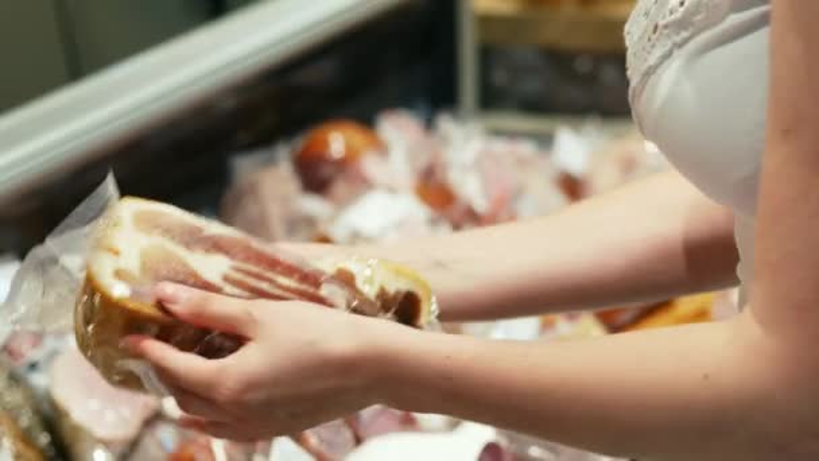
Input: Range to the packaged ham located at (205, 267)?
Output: 41.6 inches
